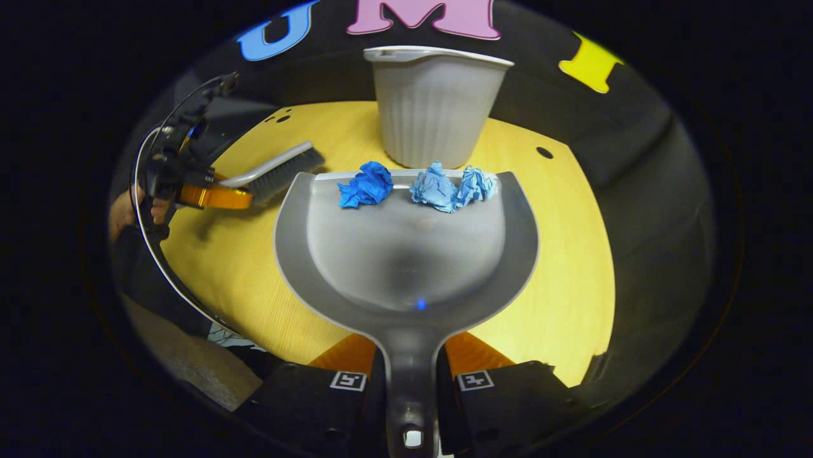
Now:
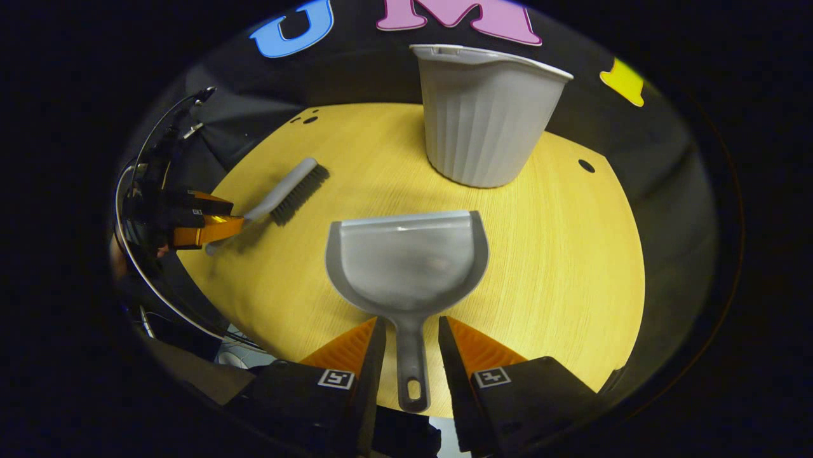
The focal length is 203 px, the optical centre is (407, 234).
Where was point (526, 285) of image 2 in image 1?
hidden
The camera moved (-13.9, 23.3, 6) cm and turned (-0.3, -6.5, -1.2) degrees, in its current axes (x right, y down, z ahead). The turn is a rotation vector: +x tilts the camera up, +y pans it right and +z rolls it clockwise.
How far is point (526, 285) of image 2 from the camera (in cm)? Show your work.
Same point in image 1: hidden, so can't triangulate
Estimated depth ~ 22.1 cm
